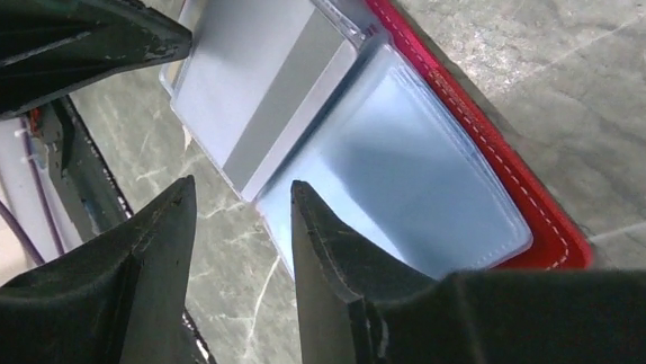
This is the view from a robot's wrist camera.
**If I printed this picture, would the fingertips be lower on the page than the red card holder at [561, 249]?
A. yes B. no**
B

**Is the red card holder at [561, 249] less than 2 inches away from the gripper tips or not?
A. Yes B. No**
B

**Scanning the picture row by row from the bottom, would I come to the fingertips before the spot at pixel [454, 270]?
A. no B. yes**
A

